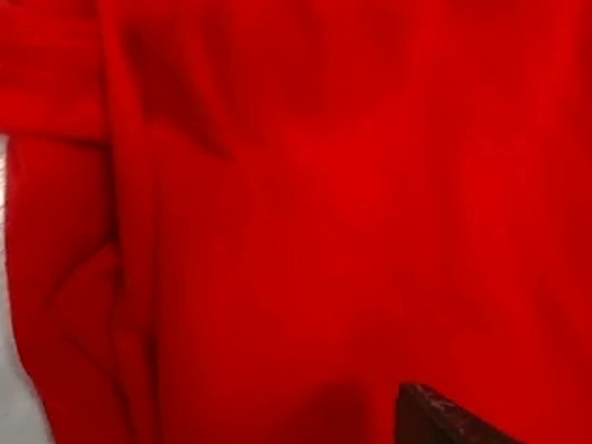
distance camera to the surface at (274, 304)	162 millimetres
the surface at (355, 152)–the surface at (285, 199) distance	20 millimetres
est. distance the surface at (298, 96) to the surface at (302, 341)	54 millimetres
the surface at (274, 304) distance from the surface at (488, 137)	66 millimetres
estimated depth of the surface at (381, 214)	174 millimetres
the surface at (285, 199) distance from viewpoint	166 millimetres
